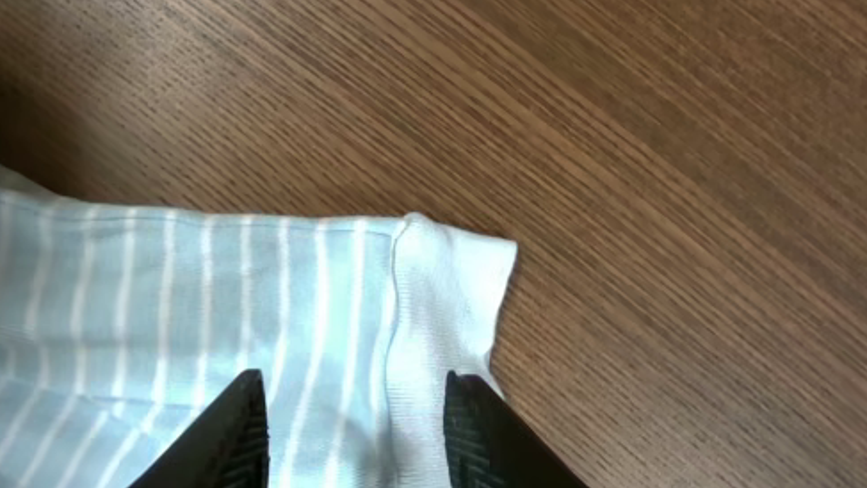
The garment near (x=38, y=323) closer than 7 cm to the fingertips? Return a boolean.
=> False
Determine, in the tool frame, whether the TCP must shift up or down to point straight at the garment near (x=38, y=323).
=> Down
